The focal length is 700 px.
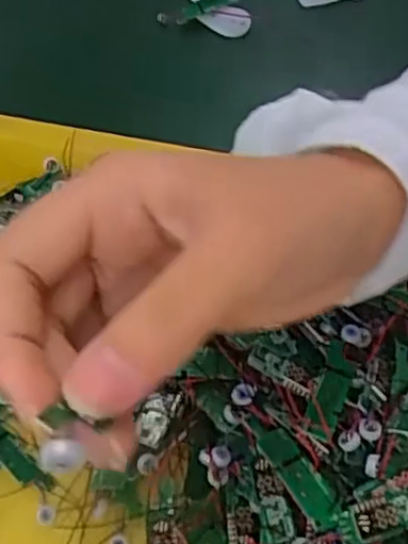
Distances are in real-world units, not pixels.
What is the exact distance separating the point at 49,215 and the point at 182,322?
43 millimetres

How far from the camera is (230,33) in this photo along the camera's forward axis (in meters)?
0.426

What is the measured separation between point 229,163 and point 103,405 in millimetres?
74

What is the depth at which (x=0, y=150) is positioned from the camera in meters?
0.359

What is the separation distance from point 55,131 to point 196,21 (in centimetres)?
13.4

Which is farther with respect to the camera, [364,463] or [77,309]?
[364,463]

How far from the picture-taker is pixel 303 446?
0.863 feet

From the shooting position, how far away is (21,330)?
0.158 metres

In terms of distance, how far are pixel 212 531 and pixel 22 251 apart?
0.156 meters

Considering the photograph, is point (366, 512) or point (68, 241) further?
point (366, 512)

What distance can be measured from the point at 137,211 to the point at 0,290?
38mm

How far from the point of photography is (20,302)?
0.160 meters

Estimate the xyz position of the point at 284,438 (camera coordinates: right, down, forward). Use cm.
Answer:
(3.0, 6.1, 26.4)

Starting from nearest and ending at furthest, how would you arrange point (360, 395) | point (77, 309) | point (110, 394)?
point (110, 394), point (77, 309), point (360, 395)

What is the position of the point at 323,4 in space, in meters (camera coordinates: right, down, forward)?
(0.077, -0.173, 0.438)

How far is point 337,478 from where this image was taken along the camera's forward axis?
0.264 metres

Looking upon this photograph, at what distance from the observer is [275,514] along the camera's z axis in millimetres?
261

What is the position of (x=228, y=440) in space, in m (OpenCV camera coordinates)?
(0.010, 0.064, 0.276)

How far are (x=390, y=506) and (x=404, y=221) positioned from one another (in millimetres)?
106

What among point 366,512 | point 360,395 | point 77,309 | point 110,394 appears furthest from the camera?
point 360,395

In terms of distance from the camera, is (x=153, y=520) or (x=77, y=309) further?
(x=153, y=520)

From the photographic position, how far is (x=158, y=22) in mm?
431

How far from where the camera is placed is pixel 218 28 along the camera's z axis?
42.8 centimetres
